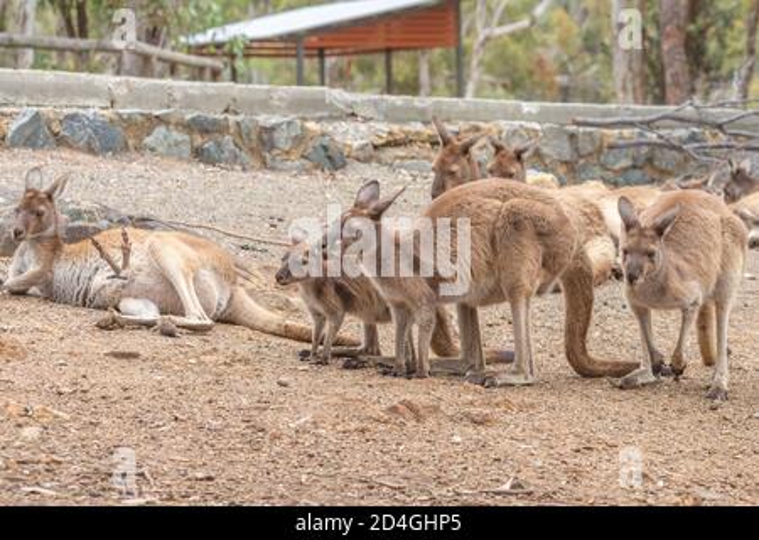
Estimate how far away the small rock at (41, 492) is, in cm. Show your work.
Endpoints: (20, 488), (58, 494)
True span ≈ 12.6 cm
Span in the image = sqrt((58 - 20)^2 + (494 - 488)^2) = 38 px
Focal length ≈ 1540 px
Distance from the camera = focal length * true span / span in the image = 1540 * 12.6 / 38 = 510.6 cm
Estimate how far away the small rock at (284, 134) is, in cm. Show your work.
Endpoints: (259, 133), (303, 133)
True span ≈ 37.4 cm
Span in the image = 303 - 259 = 44 px
Distance from the camera = focal length * true span / span in the image = 1540 * 37.4 / 44 = 1309.0 cm
